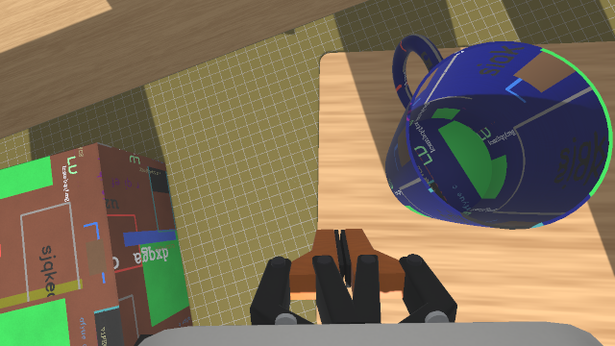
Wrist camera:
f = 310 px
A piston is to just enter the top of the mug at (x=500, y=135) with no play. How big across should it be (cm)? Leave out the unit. 9.1
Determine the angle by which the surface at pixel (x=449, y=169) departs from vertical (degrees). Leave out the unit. 90
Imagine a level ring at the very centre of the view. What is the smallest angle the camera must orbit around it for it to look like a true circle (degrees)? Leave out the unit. 10
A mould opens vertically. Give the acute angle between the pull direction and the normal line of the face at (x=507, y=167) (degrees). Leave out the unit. 87
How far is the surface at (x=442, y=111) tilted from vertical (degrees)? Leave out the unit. 3
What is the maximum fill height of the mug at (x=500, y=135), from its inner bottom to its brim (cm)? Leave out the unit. 10.6
